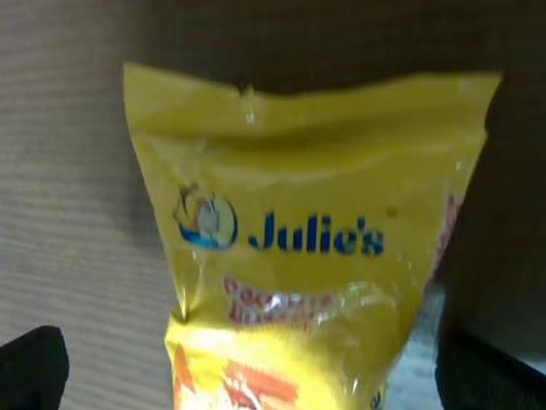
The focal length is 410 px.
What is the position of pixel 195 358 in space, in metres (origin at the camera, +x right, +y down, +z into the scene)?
(-0.018, 0.036, 0.093)

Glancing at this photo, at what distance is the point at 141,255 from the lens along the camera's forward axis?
118mm

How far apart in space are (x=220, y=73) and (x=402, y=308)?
6.3cm

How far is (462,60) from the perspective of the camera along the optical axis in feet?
0.25

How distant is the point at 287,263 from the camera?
0.08 meters

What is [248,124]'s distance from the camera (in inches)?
3.19

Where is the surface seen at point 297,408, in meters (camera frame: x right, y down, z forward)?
(0.005, 0.044, 0.089)

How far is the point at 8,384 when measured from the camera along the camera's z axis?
73mm

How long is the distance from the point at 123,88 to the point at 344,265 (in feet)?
0.23

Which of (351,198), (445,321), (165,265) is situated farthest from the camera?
(165,265)

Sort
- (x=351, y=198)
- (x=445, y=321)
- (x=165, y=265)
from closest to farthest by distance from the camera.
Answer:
(x=351, y=198) → (x=445, y=321) → (x=165, y=265)

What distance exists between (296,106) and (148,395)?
11.4 centimetres

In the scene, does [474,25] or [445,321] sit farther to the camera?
[445,321]

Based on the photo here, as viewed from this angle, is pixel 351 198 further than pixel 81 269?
No

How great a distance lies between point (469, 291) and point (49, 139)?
0.12 meters

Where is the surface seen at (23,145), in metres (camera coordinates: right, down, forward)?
(-0.076, -0.018, 0.119)

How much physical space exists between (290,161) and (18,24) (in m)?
0.09

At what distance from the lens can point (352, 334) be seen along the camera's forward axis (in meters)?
0.08

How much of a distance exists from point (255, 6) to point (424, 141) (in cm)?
4.5

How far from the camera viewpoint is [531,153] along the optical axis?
0.08 meters

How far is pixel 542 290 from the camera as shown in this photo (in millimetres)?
86

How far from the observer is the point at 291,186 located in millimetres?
75

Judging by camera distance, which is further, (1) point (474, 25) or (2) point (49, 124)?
(2) point (49, 124)
